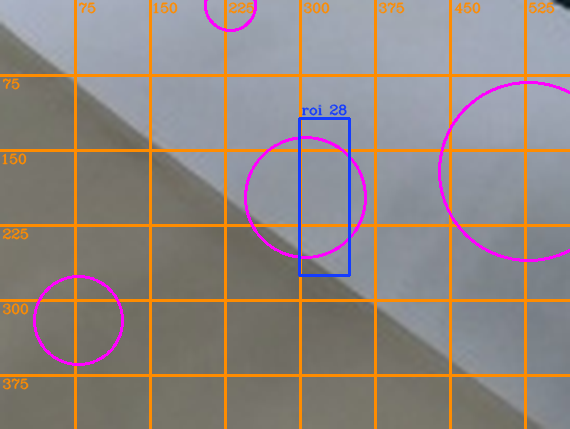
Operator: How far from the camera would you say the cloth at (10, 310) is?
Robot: 8.6 inches.
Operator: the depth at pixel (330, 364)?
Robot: 9.8 inches.
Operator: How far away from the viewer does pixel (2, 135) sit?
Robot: 10.4 inches.
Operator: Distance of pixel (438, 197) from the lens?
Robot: 12.8 inches.
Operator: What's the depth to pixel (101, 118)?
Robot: 11.3 inches.
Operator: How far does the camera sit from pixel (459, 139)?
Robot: 14.0 inches.
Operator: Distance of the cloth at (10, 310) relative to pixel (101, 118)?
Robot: 3.4 inches.
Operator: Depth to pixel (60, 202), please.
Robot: 10.0 inches.
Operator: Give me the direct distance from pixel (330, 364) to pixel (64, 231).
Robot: 3.2 inches.
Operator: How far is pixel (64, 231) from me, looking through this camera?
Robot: 9.7 inches.
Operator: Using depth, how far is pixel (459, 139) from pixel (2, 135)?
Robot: 6.9 inches.
